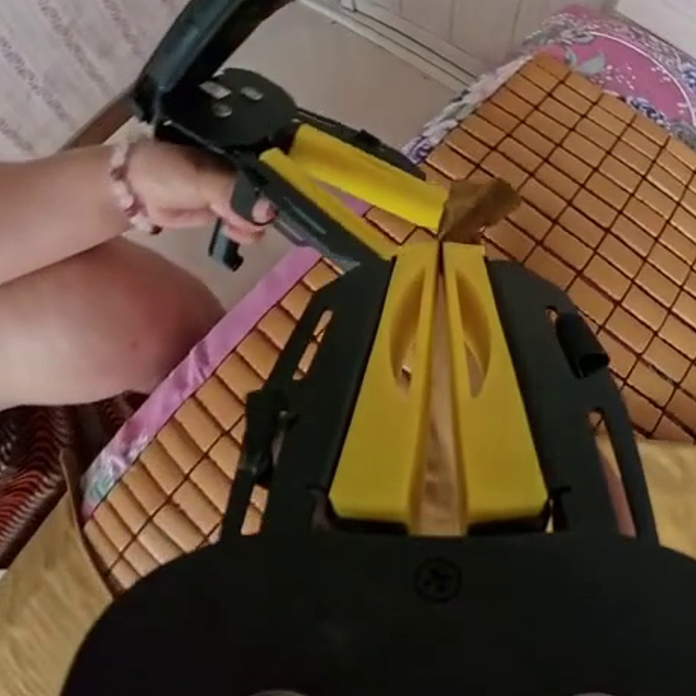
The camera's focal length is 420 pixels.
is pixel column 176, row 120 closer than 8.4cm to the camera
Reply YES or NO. NO
